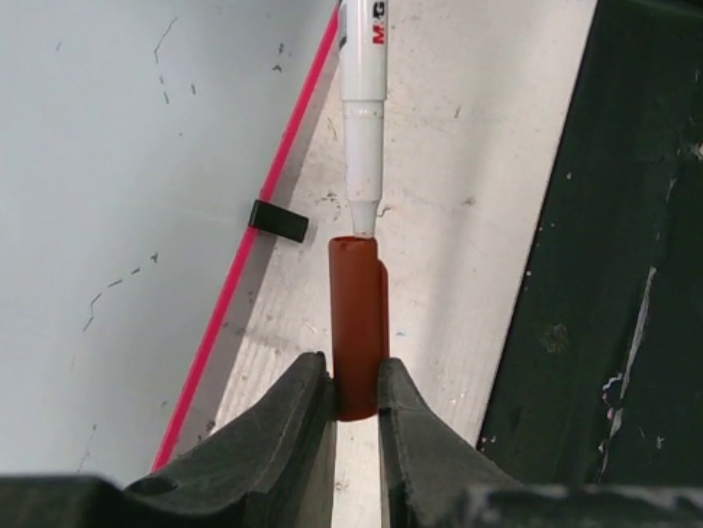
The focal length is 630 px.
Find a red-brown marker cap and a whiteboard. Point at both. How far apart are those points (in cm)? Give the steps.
Red-brown marker cap: at (358, 271), depth: about 13.7 cm
Whiteboard: at (31, 93), depth: about 22.7 cm
Difference across the image: about 14.0 cm
Depth difference = 22.7 - 13.7 = 9.0 cm
Straight-line distance = sqrt(difference across the image^2 + depth difference^2) = sqrt(14.0^2 + 9.0^2) = 16.6 cm
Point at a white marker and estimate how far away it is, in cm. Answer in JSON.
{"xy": [367, 73], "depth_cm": 12.5}
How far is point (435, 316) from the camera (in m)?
0.318
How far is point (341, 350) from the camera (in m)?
0.140
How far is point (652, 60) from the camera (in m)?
0.340
